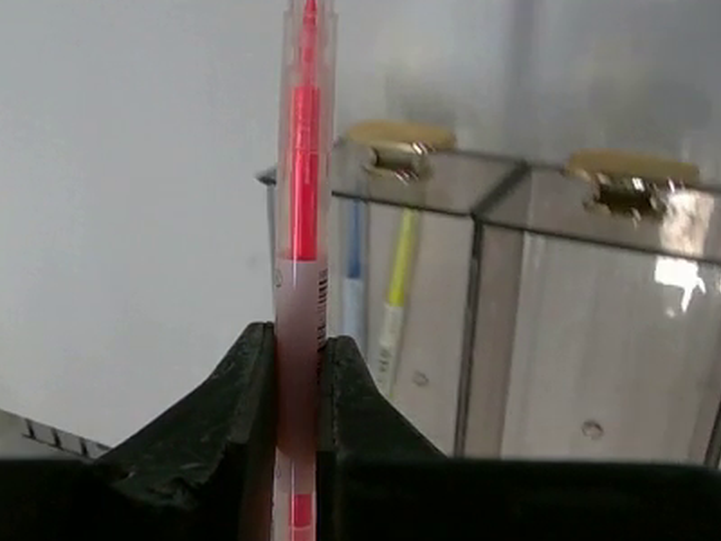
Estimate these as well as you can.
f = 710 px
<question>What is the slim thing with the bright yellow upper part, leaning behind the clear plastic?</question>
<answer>A yellow pen or highlighter</answer>
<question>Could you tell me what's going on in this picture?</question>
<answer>A dark gripper is holding a pink-red pen in front of a clear divided container that has a blue and a yellow pen inside, against a pale surface.</answer>
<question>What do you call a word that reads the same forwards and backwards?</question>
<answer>A palindrome</answer>
<question>For this image, determine the depth of the yellow pen at (395, 282). I need it in mm. Digits only.</question>
<answer>311</answer>
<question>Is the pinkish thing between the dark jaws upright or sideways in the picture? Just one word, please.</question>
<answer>Upright</answer>
